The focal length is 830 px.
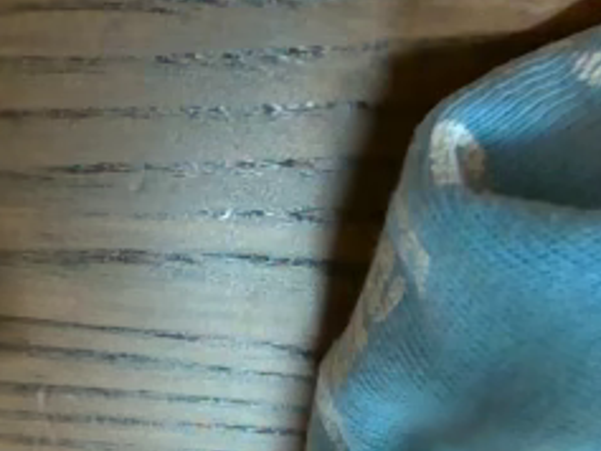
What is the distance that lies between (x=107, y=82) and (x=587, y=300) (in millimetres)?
48

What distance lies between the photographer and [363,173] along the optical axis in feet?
0.282

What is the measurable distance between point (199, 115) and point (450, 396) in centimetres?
3.9

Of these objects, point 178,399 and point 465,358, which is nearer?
point 465,358

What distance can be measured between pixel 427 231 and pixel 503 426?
0.023 metres

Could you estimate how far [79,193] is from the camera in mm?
86

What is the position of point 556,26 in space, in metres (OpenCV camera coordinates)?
(0.022, -0.017, 0.078)

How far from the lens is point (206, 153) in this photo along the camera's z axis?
8.3 centimetres

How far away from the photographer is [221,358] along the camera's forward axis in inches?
3.99

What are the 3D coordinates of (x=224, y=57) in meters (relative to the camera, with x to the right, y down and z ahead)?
(-0.007, -0.015, 0.078)

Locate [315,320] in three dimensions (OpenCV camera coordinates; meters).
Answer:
(0.002, 0.011, 0.098)

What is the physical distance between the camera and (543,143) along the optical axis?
7.7 centimetres

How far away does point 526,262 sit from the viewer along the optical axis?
78 mm

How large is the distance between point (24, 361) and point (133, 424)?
0.059 ft

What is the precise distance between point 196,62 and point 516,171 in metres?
0.031

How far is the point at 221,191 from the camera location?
86mm

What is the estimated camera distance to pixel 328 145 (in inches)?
3.30

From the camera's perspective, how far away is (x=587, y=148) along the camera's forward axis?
0.254ft

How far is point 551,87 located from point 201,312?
45 mm

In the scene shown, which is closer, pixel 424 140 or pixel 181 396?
pixel 424 140
